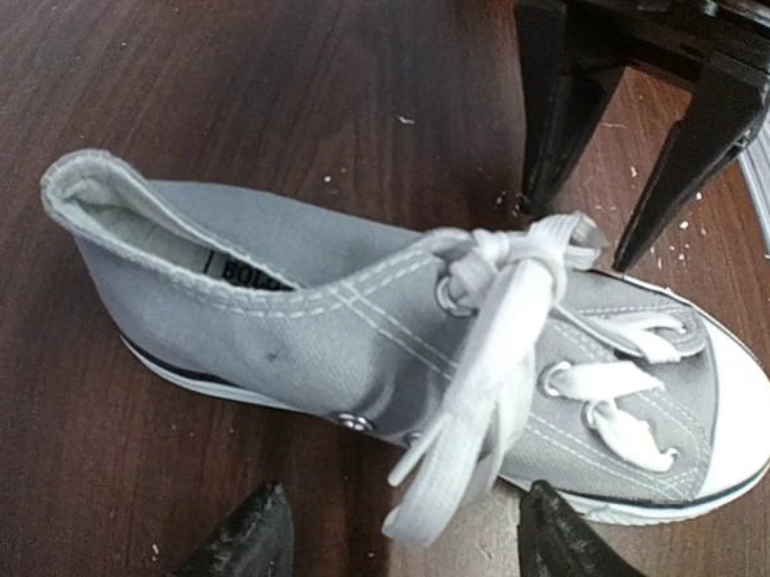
Which way to the shoe at (481, 349) from the tool tip, left or right?
Answer:
right
how far do the fingers have to go forward to get to the shoe at (481, 349)
(Unit: centimetres) Number only.
Answer:
0.6
Which direction along the image's vertical axis must the gripper shift to point at the shoe at (481, 349)?
Answer:
up
